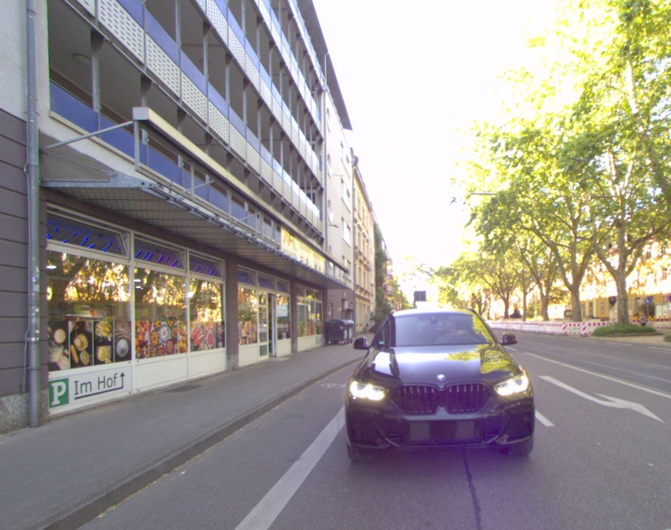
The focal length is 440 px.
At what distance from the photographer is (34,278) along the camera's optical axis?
22.4 feet

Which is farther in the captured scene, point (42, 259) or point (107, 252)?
point (107, 252)

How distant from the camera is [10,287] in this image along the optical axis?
6.51 meters

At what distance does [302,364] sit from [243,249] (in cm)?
570

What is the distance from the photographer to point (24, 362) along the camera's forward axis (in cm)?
643

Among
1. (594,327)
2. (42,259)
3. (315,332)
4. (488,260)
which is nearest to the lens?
(42,259)

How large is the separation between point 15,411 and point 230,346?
652cm

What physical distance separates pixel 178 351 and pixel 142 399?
159 centimetres

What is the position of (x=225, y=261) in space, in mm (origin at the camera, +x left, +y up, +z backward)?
(2654, 11, -12711)

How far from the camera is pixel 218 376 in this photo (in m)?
12.1

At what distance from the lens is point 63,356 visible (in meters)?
7.35

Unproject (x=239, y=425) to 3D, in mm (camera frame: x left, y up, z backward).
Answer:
(1358, -2468, -7020)

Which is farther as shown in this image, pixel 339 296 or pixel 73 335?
pixel 339 296

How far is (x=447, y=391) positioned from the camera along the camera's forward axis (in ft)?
12.6

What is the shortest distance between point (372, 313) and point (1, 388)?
45272 millimetres

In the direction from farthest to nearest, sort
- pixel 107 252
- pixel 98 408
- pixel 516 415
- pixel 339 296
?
pixel 339 296 > pixel 107 252 > pixel 98 408 > pixel 516 415

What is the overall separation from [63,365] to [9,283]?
4.79ft

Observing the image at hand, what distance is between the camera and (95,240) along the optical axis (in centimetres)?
917

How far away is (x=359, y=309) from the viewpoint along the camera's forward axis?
39.9m

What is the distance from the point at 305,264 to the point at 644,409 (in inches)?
451

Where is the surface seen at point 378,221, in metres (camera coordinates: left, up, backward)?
(-6.33, 5.57, -58.87)

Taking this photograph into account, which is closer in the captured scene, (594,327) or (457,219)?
(594,327)

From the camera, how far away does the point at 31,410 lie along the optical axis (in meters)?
6.41
